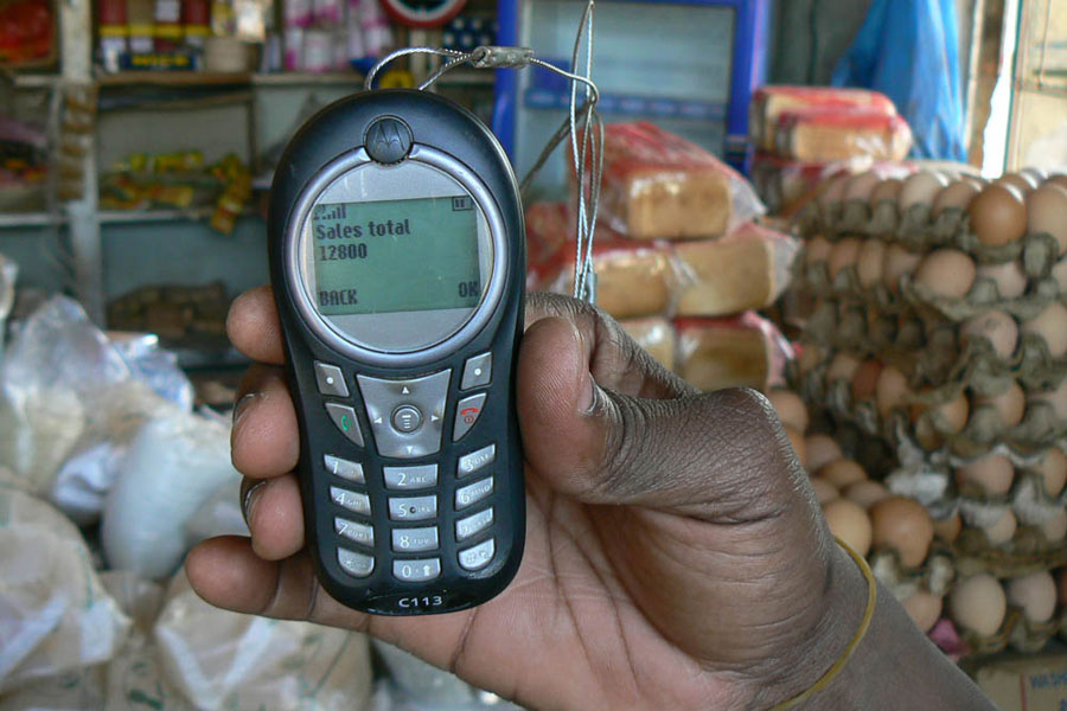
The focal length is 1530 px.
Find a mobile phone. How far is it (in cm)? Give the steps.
Pixel: (403, 348)
Opposite edges: (385, 93), (421, 612)
Span in pixels = √((421 − 385)² + (612 − 93)²) = 520 px
True span ≈ 9.9 cm
Distance = focal length × true span ÷ span in pixels = 1530 × 9.9 ÷ 520 = 29.1 cm
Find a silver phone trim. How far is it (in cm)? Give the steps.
Pixel: (455, 335)
Opposite edges: (287, 262), (508, 262)
Span in pixels = 508 − 287 = 221 px
True span ≈ 4.2 cm
Distance = focal length × true span ÷ span in pixels = 1530 × 4.2 ÷ 221 = 29.1 cm
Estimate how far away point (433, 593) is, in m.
0.289
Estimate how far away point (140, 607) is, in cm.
42.8
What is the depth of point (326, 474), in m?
0.293
